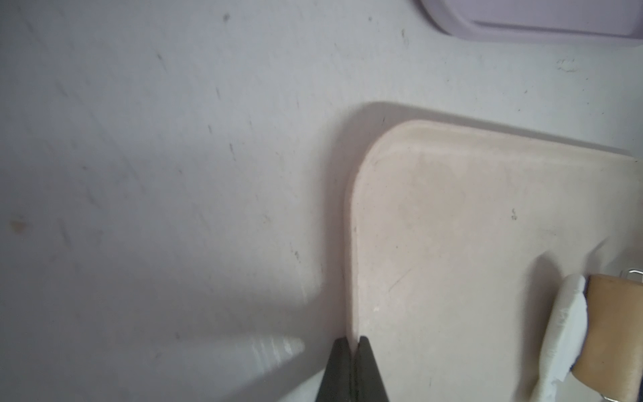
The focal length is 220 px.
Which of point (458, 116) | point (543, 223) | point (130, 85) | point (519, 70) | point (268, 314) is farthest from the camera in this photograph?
point (543, 223)

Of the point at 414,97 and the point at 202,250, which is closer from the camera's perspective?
the point at 202,250

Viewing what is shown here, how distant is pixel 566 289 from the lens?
174 mm

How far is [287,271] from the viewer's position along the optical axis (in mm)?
87

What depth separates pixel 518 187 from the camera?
144 millimetres

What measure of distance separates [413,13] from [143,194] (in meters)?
0.12

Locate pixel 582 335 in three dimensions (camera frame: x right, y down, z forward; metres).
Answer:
(0.204, 0.098, 0.178)

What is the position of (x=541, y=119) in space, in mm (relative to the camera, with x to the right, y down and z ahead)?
(143, -53, 149)

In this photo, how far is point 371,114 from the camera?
9.1 centimetres

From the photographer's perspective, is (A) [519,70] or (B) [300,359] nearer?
(B) [300,359]

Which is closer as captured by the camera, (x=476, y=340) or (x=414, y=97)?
(x=414, y=97)

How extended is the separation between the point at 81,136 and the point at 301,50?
67 millimetres

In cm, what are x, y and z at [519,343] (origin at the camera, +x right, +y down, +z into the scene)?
(14.5, 9.8, 16.9)

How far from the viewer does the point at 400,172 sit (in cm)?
9.8

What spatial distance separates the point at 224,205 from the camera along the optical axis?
7.4 cm

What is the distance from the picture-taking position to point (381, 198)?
96 mm

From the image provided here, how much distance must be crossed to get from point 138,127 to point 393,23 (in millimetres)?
99

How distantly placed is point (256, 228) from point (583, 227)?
0.28m

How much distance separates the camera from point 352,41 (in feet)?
0.28

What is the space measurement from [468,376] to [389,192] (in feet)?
0.43

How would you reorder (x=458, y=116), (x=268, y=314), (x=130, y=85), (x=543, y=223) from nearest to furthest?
(x=130, y=85) → (x=268, y=314) → (x=458, y=116) → (x=543, y=223)

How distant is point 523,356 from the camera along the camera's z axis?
174 mm

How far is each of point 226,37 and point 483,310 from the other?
0.609 ft
